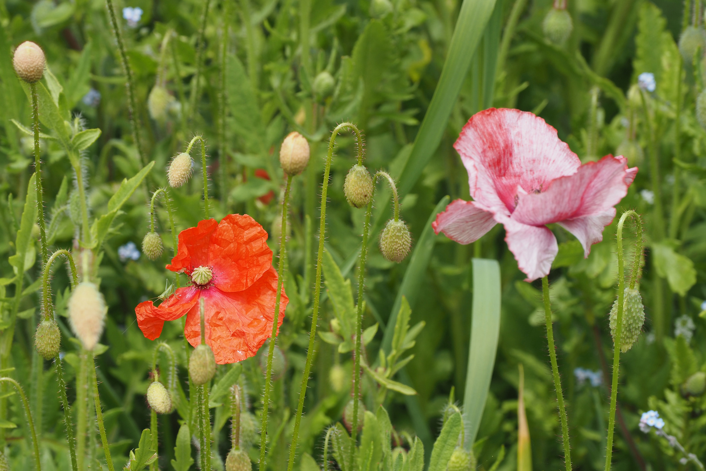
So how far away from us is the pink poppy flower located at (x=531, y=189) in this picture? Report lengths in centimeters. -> Around 33.2 cm.
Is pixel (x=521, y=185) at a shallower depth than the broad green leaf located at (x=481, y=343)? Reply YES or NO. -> YES
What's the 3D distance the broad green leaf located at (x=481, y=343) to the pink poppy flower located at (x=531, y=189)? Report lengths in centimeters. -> About 8.2 cm, straight-line.
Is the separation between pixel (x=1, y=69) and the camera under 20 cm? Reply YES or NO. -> NO
